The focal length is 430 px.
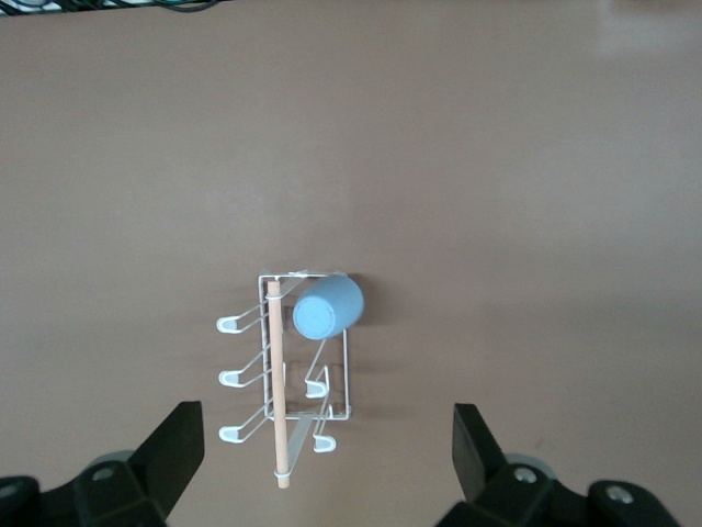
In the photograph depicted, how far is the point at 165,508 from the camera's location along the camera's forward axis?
5.24 inches

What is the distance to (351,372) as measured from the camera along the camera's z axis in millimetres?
669

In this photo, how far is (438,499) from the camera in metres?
0.681

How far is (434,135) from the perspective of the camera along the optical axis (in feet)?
2.034

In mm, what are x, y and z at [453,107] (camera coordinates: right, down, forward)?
(143, -233, 614)

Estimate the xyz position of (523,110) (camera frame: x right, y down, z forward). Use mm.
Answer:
(243, -227, 607)

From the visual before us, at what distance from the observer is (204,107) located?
2.104ft

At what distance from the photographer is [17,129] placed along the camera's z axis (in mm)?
667

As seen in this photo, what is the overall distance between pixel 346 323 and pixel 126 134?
1.501ft

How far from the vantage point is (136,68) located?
2.109ft

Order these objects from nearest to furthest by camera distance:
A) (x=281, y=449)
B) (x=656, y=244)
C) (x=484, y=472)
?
1. (x=484, y=472)
2. (x=281, y=449)
3. (x=656, y=244)

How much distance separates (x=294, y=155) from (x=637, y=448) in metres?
0.690

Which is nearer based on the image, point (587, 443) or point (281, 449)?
point (281, 449)

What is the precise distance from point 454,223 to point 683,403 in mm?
441

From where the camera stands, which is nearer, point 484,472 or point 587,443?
point 484,472

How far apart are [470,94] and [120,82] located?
529 mm

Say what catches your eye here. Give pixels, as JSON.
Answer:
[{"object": "cup holder", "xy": [286, 369]}]

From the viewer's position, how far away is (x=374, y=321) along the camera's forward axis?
65.7 cm
